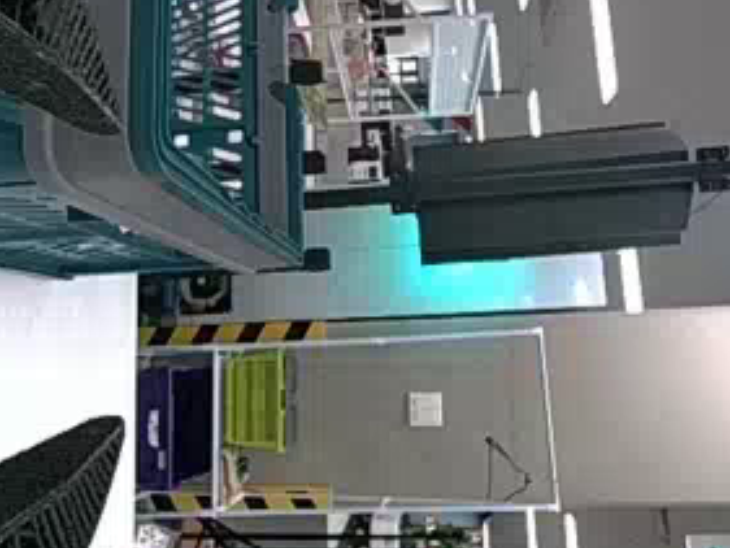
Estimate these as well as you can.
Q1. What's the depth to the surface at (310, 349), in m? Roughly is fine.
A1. Its depth is about 2.21 meters.

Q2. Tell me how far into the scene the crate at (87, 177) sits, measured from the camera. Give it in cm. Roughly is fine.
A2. Somewhere near 23 centimeters.

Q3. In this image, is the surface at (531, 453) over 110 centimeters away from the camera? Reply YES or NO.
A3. YES

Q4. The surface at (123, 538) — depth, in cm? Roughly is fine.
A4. Looks like 67 centimeters.

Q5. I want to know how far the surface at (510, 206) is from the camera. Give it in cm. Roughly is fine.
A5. It's 150 centimeters away.

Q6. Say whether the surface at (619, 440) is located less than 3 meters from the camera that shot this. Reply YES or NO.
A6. YES

